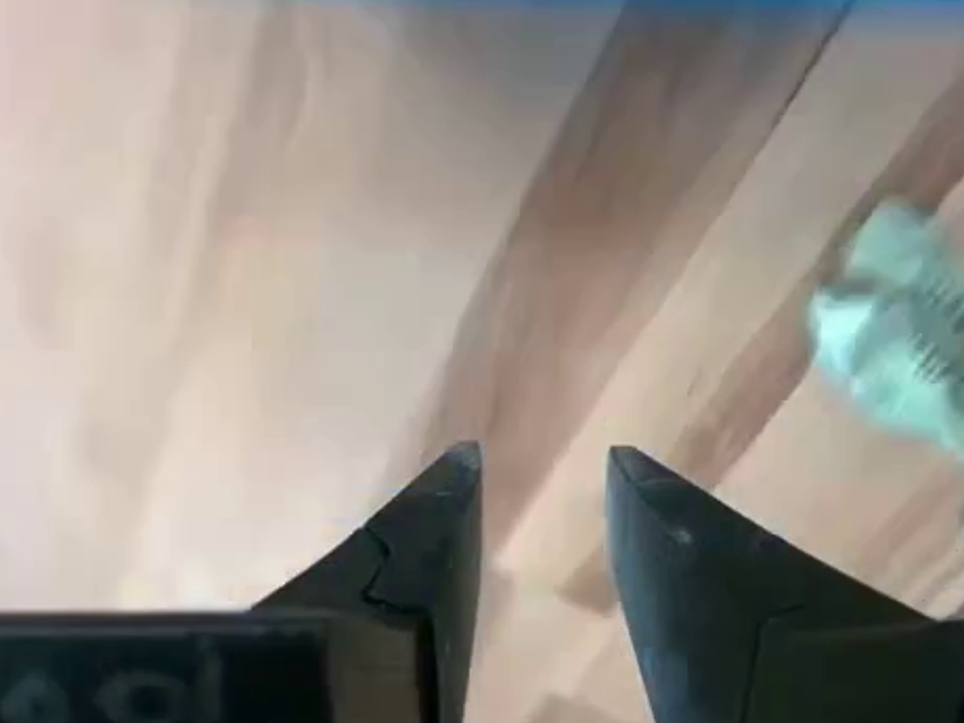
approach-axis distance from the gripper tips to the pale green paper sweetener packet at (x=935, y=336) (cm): 6
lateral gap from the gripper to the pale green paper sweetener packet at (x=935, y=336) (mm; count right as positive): 97
